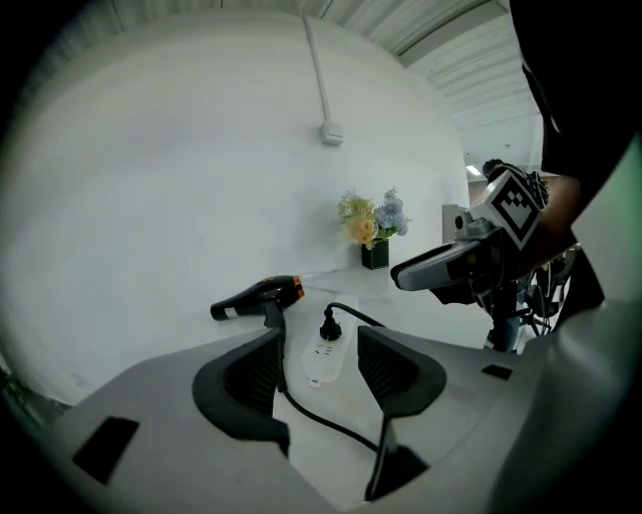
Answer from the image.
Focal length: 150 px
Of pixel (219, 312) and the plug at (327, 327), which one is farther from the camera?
Pixel (219, 312).

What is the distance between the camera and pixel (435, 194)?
Around 96.9 centimetres.

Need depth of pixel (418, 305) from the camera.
Around 32.6 centimetres.

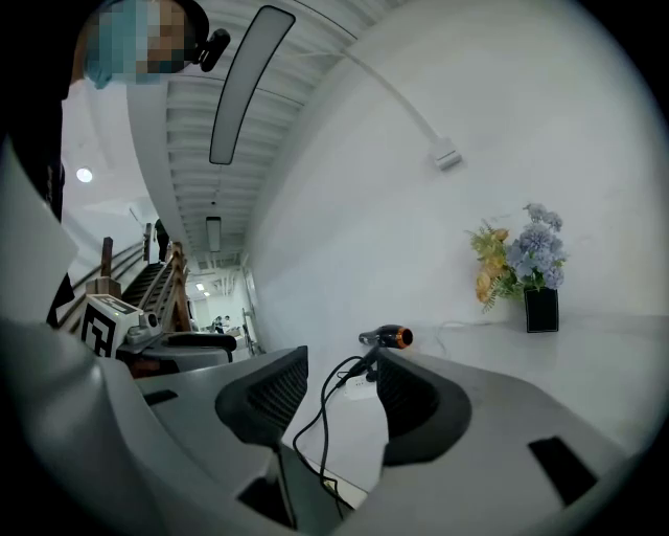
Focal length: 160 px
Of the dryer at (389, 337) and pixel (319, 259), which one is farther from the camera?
Pixel (319, 259).

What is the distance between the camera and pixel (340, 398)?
Around 33.3 centimetres.

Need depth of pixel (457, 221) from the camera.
Around 45.5 centimetres.

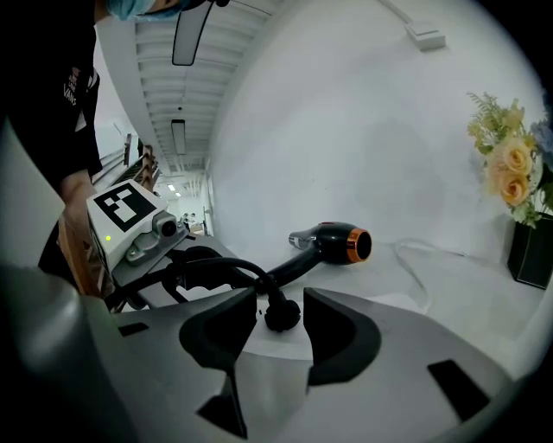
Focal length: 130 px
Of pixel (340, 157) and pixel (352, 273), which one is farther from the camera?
Pixel (340, 157).

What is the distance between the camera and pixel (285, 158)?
Around 63.0 centimetres.

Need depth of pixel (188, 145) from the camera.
Around 279.1 centimetres.

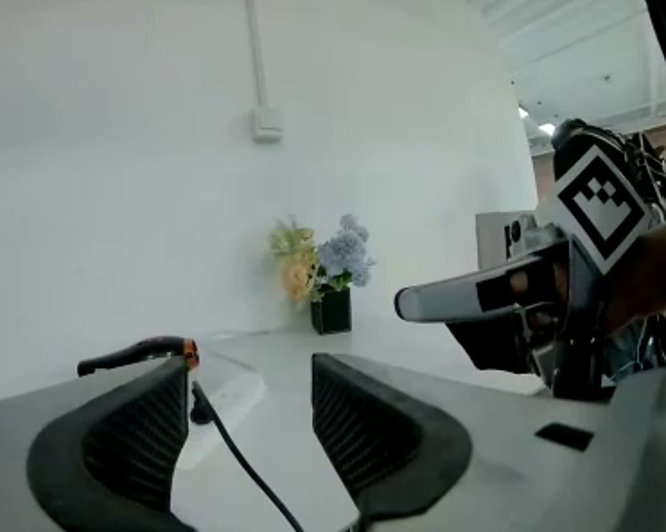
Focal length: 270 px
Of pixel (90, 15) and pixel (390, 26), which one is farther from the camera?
Pixel (390, 26).

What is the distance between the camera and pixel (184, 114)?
Around 59.3 centimetres.

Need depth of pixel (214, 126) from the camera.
Around 64.4 centimetres.

